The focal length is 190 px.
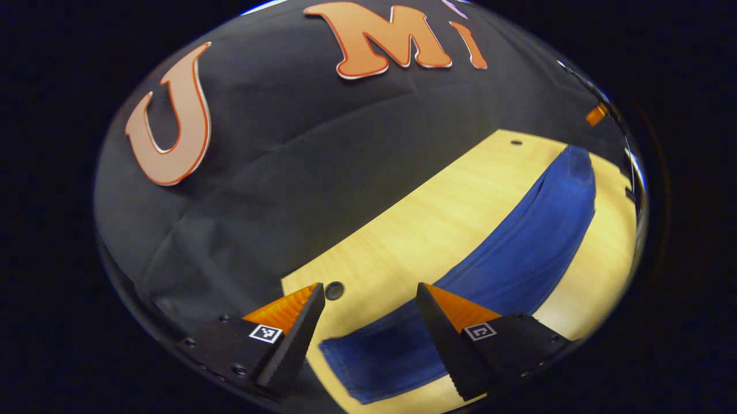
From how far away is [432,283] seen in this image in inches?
9.54

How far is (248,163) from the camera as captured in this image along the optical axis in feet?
0.872

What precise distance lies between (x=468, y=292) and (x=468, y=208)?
19.6 cm

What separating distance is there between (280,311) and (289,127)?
30.1cm

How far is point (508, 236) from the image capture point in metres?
0.234

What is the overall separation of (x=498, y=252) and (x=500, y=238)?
3.1 cm

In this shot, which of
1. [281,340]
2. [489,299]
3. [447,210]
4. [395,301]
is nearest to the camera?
[281,340]

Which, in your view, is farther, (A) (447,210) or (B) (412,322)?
(A) (447,210)

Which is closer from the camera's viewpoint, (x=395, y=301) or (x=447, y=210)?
(x=395, y=301)

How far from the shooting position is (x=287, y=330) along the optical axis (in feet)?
0.233

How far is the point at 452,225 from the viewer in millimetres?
316

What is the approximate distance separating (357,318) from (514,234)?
0.966ft

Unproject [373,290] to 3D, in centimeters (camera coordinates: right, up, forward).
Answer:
(1.0, -14.9, 27.6)

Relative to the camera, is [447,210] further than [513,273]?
Yes

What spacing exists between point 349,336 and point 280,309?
191mm

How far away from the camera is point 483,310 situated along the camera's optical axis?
0.081 meters

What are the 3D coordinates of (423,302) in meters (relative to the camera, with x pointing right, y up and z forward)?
(0.043, -0.081, 0.121)

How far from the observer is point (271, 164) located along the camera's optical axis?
0.940 feet

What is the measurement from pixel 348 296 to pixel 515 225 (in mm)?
320

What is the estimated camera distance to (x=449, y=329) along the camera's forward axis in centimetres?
7.1

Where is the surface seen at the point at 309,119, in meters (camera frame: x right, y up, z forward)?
(-0.100, 0.177, 0.273)

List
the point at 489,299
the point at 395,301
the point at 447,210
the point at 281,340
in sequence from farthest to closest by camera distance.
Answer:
the point at 447,210
the point at 395,301
the point at 489,299
the point at 281,340

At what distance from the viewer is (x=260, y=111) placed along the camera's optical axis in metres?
0.226
